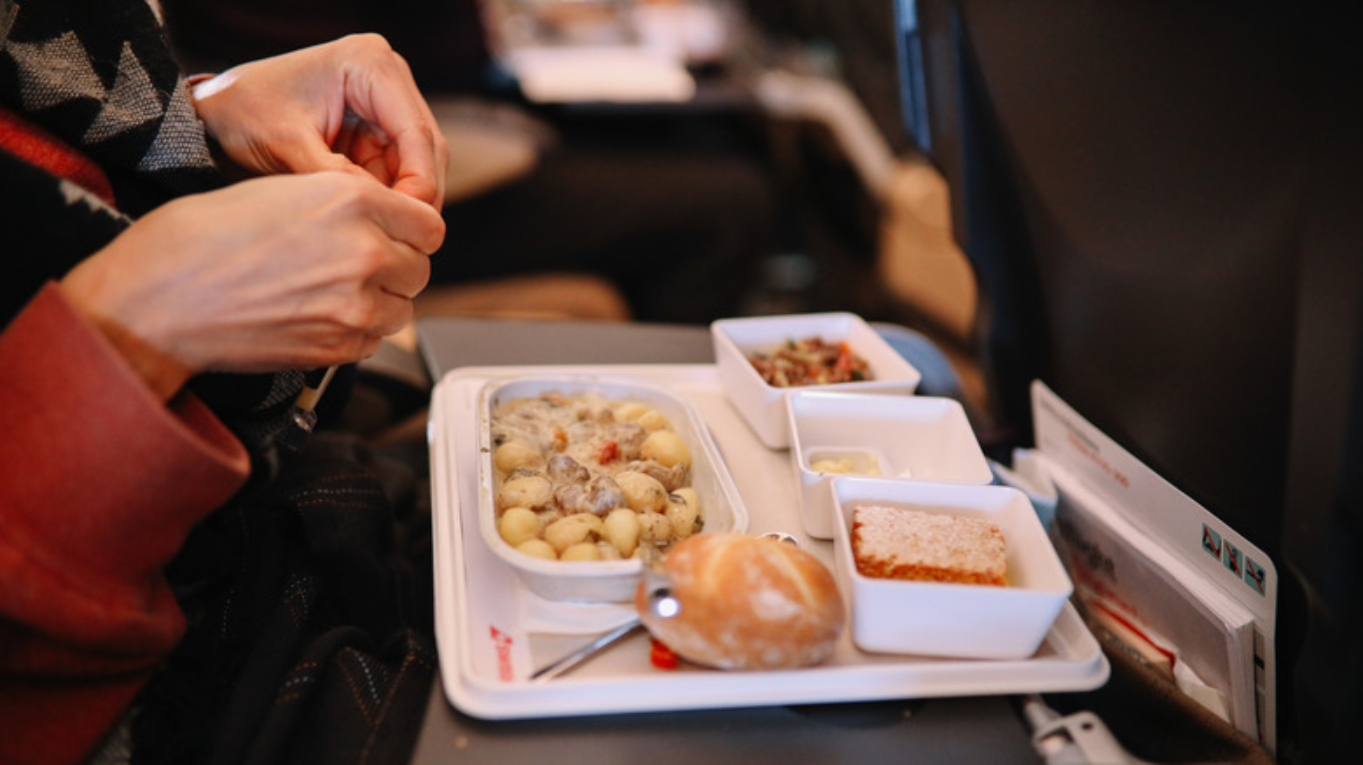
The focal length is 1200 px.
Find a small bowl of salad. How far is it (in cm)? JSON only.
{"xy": [802, 364], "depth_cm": 70.5}
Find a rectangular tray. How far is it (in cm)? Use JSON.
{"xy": [622, 675], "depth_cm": 48.5}
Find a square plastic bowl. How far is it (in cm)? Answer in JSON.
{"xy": [953, 601], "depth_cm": 48.7}
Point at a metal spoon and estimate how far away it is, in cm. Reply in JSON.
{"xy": [635, 626], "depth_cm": 50.7}
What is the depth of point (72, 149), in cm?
54.5
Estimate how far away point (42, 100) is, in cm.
53.3
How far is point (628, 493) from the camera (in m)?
0.567
